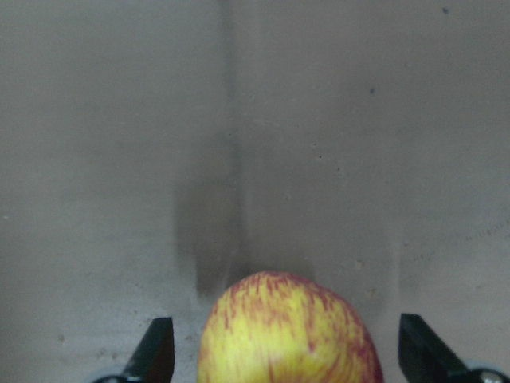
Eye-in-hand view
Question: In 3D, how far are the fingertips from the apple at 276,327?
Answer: 53 mm

